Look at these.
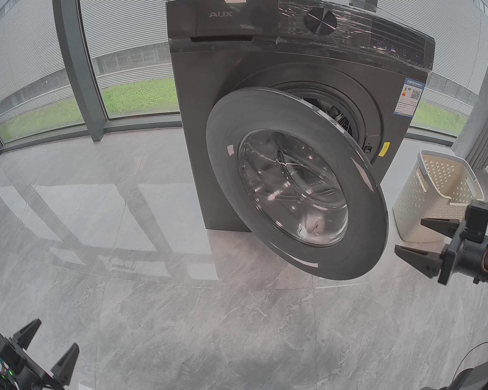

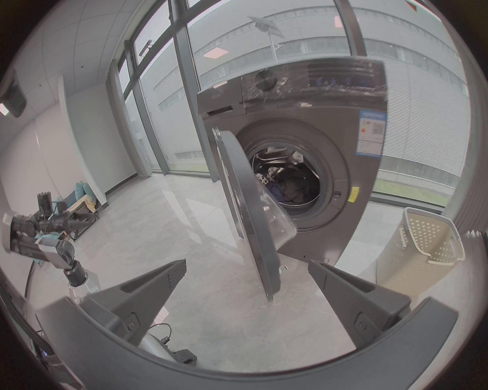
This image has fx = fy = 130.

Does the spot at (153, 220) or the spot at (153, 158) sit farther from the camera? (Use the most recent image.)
the spot at (153, 158)
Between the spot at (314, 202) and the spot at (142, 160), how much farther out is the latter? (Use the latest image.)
1.93 m
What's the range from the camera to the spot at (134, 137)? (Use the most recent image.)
2.12 m
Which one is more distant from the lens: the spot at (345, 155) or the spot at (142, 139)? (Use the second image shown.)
the spot at (142, 139)
